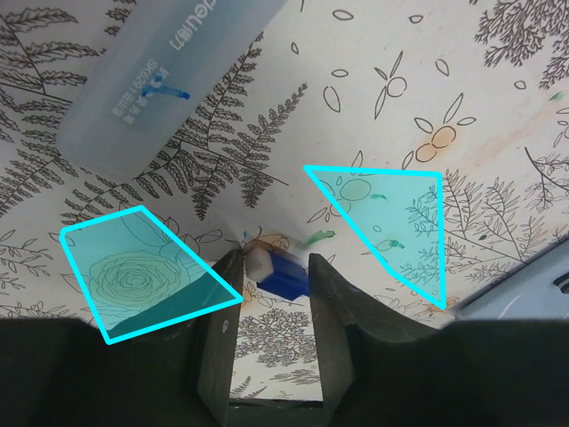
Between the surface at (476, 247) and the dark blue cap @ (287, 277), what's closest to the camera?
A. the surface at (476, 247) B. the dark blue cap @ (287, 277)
B
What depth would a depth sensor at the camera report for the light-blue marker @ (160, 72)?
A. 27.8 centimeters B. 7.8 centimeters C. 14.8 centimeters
B
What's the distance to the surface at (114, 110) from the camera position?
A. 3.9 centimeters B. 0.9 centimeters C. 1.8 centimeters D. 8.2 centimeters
D
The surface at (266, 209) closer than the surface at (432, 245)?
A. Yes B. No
A
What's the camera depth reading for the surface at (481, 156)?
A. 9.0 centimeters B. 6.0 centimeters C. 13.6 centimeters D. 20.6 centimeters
C
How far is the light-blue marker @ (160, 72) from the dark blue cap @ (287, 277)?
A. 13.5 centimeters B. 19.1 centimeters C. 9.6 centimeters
C
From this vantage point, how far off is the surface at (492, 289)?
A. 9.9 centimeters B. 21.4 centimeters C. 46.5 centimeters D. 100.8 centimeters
B
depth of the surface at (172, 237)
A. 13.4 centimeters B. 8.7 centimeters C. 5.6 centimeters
A
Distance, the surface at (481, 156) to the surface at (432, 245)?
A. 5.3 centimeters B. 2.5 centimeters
A
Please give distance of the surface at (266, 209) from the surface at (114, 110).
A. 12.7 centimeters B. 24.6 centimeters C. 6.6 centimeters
C
